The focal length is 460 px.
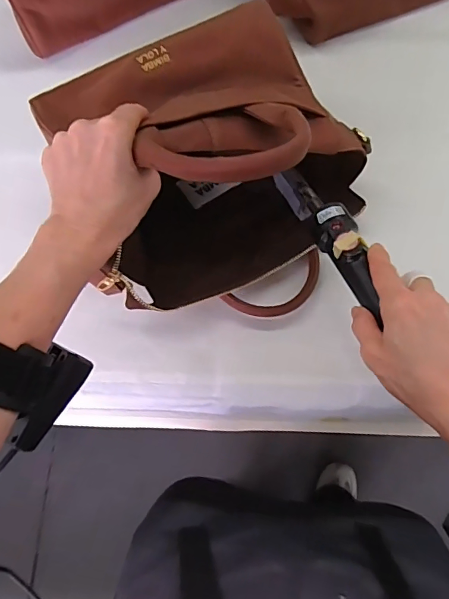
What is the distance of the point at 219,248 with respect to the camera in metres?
0.46

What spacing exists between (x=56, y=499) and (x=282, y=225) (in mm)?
1099

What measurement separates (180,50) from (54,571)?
124.9cm

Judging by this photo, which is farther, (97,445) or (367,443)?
(97,445)

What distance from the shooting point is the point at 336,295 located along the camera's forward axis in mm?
437

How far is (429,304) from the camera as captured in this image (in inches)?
11.69

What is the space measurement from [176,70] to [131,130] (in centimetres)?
14.4

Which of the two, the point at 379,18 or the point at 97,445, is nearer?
the point at 379,18

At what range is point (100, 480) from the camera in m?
1.25

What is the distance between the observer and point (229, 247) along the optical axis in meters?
0.46

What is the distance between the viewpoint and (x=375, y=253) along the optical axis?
0.36 meters

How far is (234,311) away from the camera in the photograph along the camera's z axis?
436 mm

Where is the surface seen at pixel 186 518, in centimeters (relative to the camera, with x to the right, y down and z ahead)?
(-4.7, 27.5, 57.8)

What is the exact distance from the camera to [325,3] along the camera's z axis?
512mm

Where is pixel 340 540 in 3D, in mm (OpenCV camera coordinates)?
(136, 282, 533)

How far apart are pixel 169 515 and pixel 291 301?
348 mm

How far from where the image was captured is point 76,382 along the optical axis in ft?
1.07

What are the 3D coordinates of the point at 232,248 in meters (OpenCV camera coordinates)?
(0.008, -0.052, 0.462)

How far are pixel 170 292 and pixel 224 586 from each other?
0.887 ft

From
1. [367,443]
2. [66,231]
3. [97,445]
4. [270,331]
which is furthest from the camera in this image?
[97,445]

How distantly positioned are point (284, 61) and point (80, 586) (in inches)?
49.91

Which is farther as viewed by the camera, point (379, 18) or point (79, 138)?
point (379, 18)

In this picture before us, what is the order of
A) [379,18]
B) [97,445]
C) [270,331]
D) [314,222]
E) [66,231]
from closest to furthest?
1. [66,231]
2. [314,222]
3. [270,331]
4. [379,18]
5. [97,445]
